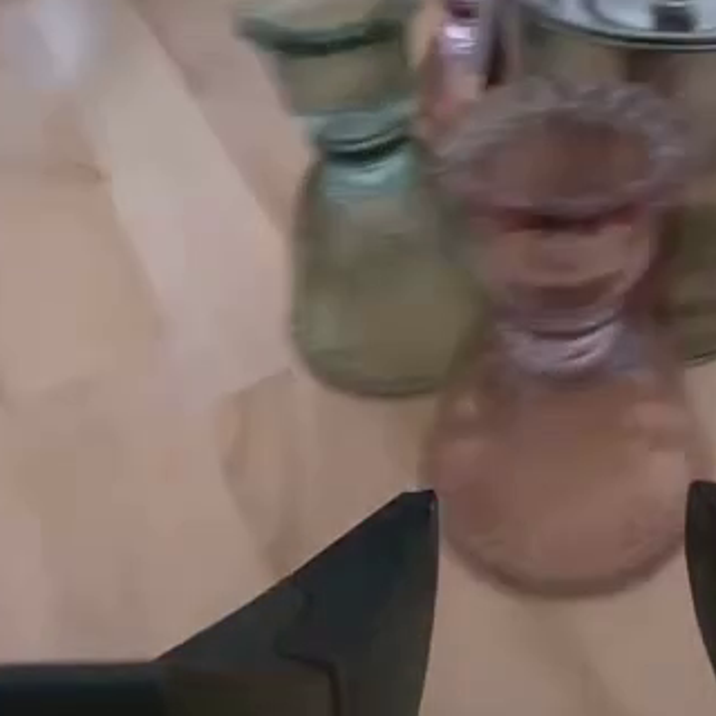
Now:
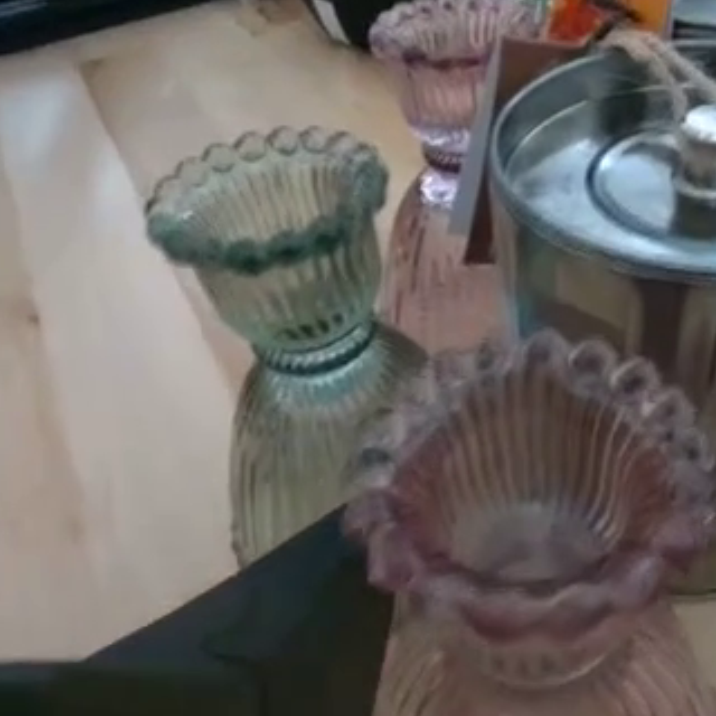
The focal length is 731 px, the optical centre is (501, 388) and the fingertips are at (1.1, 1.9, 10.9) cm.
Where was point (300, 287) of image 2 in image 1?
[359, 73]
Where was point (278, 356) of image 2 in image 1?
[337, 146]
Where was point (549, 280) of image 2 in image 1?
[551, 62]
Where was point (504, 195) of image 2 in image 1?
out of view
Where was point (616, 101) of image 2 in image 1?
out of view
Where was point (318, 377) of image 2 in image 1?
[366, 170]
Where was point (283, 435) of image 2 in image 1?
[339, 227]
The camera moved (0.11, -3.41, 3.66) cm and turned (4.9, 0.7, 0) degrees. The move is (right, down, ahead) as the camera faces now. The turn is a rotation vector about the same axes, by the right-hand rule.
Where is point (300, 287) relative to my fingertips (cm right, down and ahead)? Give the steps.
Match in image 1: (359, 73)
Lens distortion: small
Corrected for the turn = (359, 73) rotated by (-4.9, -0.7, 0) degrees = (354, 144)
Parallax in y = 144 - 287 = -143 px
Pixels from centre = 144 - 388 = -244 px
Depth = (focal length * move down - pixels from centre * move ahead) / parallax = (731 * (-3.41) - (-244) * 3.66) / (-143) = (-2492.71 - (-893.04)) / (-143) = -1599.67 / (-143) = 11.2 cm
Right of the camera = (x - centre x) * depth / focal length = (300 - 501) * 11.2 / 731 = -3.1 cm
Down from the camera = (y - centre y) * depth / focal length = (287 - 388) * 11.2 / 731 = -1.5 cm
From the fingertips = (right, down, depth) - fingertips = (-3.1, -1.5, 11.2) - (1.1, 1.9, 10.9) = (-4.2, -3.4, 0.3) cm
Would the fingertips close on that exact spot? no
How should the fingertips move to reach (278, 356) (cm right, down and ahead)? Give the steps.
Match in image 1: (337, 146)
Lens distortion: small
Corrected for the turn = (337, 146) rotated by (-4.9, -0.7, 0) degrees = (332, 213)
Parallax in y = 213 - 356 = -143 px
Pixels from centre = 213 - 388 = -175 px
Depth = (focal length * move down - pixels from centre * move ahead) / parallax = (731 * (-3.41) - (-175) * 3.66) / (-143) = (-2492.71 - (-640.5)) / (-143) = -1852.21 / (-143) = 13.0 cm
Right of the camera = (x - centre x) * depth / focal length = (278 - 501) * 13.0 / 731 = -4.0 cm
Down from the camera = (y - centre y) * depth / focal length = (356 - 388) * 13.0 / 731 = -0.6 cm
From the fingertips = (right, down, depth) - fingertips = (-4.0, -0.6, 13.0) - (1.1, 1.9, 10.9) = (-5.1, -2.5, 2.1) cm
Would the fingertips close on that exact spot? no
